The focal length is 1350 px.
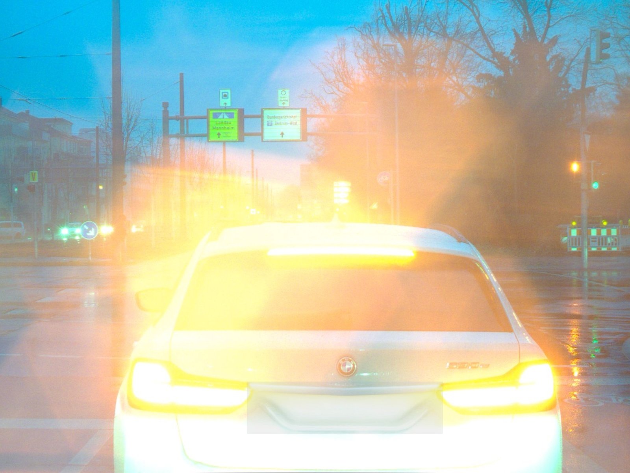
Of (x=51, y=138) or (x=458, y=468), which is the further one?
(x=51, y=138)

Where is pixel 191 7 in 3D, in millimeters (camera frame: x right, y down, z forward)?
(-6248, -11551, 68417)

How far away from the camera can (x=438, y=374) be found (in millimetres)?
4862

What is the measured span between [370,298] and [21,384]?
1.29 metres

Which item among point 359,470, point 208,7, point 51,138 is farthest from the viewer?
point 208,7

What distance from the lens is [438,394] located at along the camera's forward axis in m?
4.87

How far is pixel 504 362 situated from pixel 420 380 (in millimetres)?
317

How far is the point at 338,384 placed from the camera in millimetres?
4859

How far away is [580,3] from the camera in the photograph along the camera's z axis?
16626 millimetres

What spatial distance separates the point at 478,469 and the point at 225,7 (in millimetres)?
65043

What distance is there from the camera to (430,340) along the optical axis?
4.88 metres

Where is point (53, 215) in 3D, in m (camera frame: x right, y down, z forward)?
(-8.64, -0.70, 44.55)

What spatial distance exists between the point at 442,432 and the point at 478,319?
1.40 ft

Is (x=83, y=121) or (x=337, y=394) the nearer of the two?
(x=337, y=394)

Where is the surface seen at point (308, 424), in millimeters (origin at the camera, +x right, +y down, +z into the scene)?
(-24, 673, 4861)

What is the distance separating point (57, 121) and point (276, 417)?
45.1 metres

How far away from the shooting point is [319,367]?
4.87 metres

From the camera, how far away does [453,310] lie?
4.89 m

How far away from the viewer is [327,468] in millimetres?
4864

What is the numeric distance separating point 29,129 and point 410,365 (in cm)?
4522

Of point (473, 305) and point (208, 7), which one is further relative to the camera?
point (208, 7)

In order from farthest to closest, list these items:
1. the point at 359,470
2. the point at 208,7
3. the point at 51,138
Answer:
the point at 208,7 > the point at 51,138 > the point at 359,470

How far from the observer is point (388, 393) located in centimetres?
489
